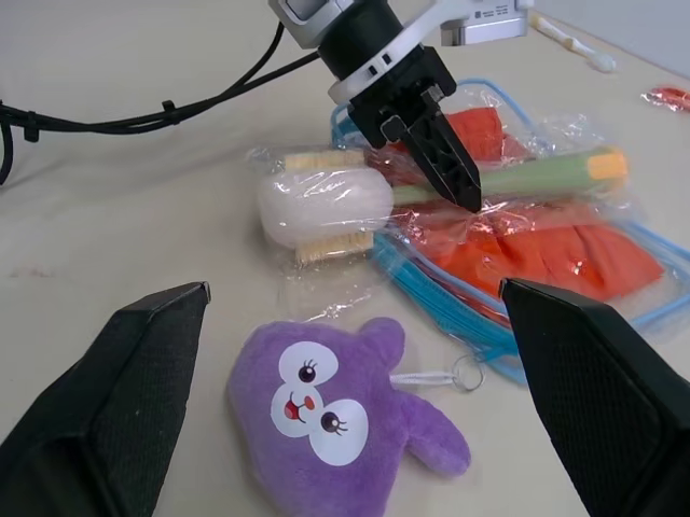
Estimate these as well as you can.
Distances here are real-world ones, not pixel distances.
The estimated distance from the spot at pixel (x=313, y=469) to the spot at pixel (x=472, y=500) is 3.0 inches.
The spot at pixel (x=472, y=500) sits 7.1 inches from the camera.
The spot at pixel (x=185, y=390) appears at a camera distance of 3.4 inches.
